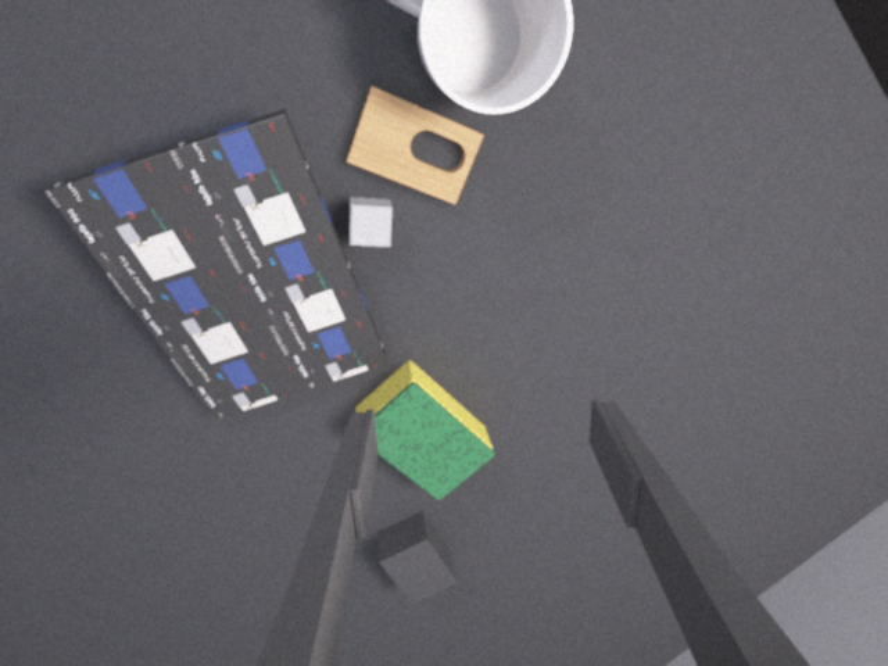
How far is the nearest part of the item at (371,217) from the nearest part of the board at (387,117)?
Around 0.6 inches
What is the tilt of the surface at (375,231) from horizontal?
Around 0 degrees
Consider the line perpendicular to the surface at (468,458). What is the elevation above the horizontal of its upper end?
Around 90 degrees
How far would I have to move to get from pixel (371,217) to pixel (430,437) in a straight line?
Around 6.9 inches
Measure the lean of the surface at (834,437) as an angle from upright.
Around 90 degrees
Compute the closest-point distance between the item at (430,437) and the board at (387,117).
Around 5.1 inches
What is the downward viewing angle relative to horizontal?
Around 64 degrees
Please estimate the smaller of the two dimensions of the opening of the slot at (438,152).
Around 0.8 inches
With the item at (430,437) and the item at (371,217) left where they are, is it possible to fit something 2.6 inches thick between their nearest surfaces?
Yes
